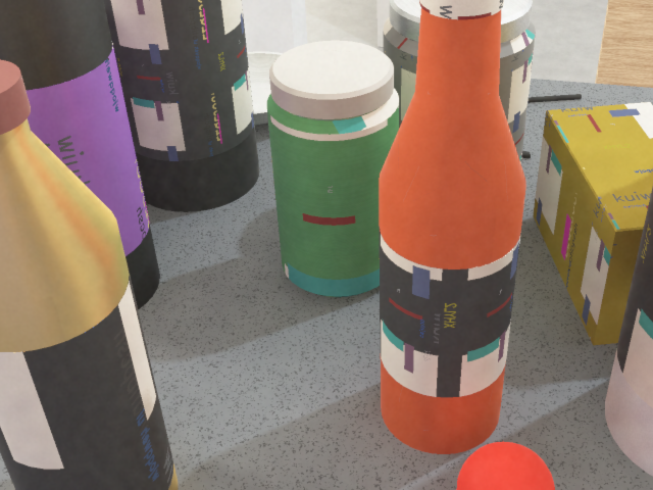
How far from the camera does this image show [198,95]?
540 millimetres

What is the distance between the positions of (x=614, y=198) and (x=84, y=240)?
10.68 inches

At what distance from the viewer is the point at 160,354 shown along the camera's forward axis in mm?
485

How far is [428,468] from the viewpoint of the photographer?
16.41 inches

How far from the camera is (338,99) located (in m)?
0.432

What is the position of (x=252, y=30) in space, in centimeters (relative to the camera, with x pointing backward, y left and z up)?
(-190.3, 15.9, 46.1)

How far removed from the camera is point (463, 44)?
0.309 m

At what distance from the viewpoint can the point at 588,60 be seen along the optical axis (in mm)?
2587

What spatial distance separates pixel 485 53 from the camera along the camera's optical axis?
31.3 cm

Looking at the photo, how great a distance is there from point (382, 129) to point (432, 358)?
0.129 m

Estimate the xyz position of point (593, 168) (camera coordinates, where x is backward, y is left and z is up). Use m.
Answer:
(-0.469, -0.143, 0.041)

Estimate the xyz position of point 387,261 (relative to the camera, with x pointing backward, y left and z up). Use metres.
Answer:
(-0.372, -0.026, -0.007)

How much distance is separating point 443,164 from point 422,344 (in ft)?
0.290

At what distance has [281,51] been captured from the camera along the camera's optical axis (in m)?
1.918

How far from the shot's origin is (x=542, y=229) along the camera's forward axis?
0.550 meters

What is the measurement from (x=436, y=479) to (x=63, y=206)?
0.217 metres

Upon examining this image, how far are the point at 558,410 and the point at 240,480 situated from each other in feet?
0.529
